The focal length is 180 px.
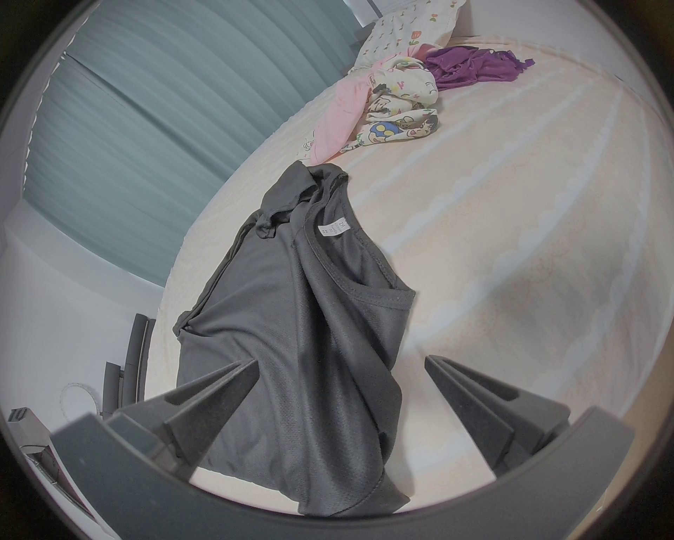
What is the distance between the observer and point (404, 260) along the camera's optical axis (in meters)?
0.14

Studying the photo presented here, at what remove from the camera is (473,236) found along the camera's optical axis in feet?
0.39

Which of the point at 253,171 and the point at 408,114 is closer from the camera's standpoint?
the point at 408,114

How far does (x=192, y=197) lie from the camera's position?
1.29 m

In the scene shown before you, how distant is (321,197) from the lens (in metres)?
0.24

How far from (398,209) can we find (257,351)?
0.699 ft

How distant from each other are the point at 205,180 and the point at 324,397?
5.835 feet

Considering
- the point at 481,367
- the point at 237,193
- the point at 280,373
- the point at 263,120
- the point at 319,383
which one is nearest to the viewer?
the point at 481,367

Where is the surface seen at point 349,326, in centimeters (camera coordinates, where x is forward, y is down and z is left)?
(11.9, 3.8, -0.9)

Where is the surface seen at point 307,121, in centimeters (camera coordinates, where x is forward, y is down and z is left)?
(55.0, -54.4, 10.5)

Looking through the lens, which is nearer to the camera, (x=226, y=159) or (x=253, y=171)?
(x=253, y=171)

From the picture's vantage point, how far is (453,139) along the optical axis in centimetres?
16.4

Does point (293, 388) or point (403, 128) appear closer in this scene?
point (293, 388)

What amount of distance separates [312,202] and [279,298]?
0.420 ft

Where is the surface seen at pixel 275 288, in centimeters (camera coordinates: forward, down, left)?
(21.2, 2.2, 7.4)

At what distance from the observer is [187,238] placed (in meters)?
1.01

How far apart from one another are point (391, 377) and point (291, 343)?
0.10 m

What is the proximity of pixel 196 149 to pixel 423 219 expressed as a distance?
5.597 ft

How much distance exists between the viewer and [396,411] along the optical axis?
9.2cm

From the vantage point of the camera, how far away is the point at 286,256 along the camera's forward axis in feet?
0.73

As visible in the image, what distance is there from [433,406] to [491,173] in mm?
198

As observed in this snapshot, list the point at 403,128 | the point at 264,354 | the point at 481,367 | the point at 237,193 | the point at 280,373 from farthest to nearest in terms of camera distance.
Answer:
the point at 237,193 → the point at 403,128 → the point at 264,354 → the point at 280,373 → the point at 481,367

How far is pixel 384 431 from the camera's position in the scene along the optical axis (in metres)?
0.09
